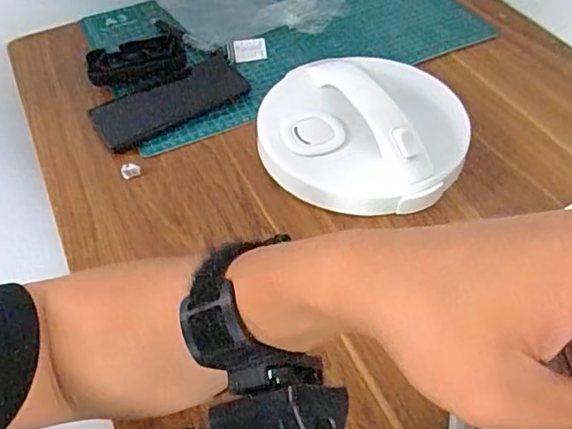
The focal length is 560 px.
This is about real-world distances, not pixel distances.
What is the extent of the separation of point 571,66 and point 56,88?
58.7 cm

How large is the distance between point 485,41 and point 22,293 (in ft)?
1.899

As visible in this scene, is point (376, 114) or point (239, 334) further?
point (376, 114)

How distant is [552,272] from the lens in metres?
0.160

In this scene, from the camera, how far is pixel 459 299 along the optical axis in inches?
6.68

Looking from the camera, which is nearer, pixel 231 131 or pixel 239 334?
pixel 239 334

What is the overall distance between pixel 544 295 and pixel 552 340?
0.64 inches

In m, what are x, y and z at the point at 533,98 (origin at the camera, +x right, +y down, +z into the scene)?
(0.271, -0.127, 0.614)

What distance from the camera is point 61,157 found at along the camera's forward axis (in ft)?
1.879

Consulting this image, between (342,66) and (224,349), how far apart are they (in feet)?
1.284

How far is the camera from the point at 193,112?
60.0 centimetres

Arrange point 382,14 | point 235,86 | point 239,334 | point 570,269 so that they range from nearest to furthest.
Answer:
point 570,269 → point 239,334 → point 235,86 → point 382,14

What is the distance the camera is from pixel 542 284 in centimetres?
16.1

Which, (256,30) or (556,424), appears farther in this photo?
(256,30)

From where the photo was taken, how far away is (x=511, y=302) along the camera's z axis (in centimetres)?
16.4

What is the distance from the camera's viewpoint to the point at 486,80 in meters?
0.632

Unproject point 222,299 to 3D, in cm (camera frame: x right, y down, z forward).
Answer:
(-2.8, 3.8, 25.0)

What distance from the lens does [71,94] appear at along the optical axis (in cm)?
62.3

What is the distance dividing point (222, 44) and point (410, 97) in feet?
0.771

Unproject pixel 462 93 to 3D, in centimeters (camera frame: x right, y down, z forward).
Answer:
(19.4, -13.3, 61.4)

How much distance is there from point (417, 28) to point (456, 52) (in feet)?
0.188

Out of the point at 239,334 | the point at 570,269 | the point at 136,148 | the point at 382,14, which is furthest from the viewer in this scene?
the point at 382,14

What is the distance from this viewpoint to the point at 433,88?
55.1 centimetres
